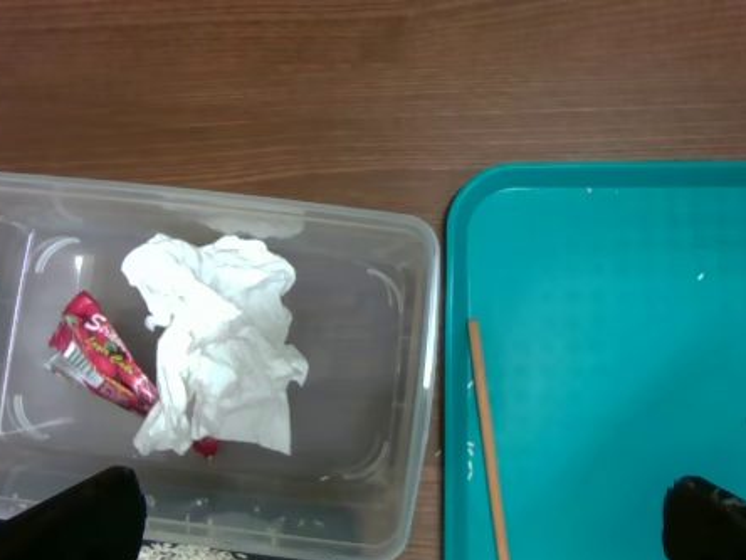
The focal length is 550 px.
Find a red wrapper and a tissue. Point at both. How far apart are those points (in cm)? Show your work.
Red wrapper: at (93, 362), depth ~ 35.3 cm
Tissue: at (212, 286), depth ~ 35.1 cm
Gap in the image plane ~ 9.3 cm
Depth gap = 35.3 - 35.1 = 0.2 cm
Distance = sqrt(gap in the image plane**2 + depth gap**2) = sqrt(9.3**2 + 0.2**2) = 9.3 cm
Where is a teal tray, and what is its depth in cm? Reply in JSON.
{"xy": [676, 288], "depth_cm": 38.4}
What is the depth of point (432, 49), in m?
0.411
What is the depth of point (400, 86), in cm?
40.9
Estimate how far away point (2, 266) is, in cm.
38.3
